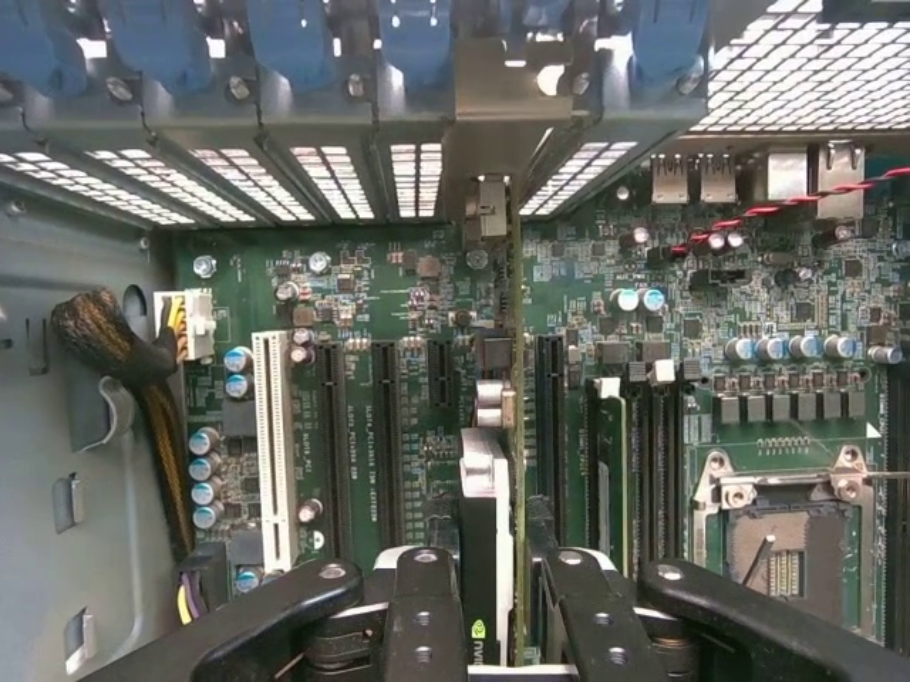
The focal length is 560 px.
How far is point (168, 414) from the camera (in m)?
0.19
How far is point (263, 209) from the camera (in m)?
0.17
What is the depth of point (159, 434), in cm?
19.2
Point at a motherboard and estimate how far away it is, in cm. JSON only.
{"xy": [703, 401], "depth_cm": 21.9}
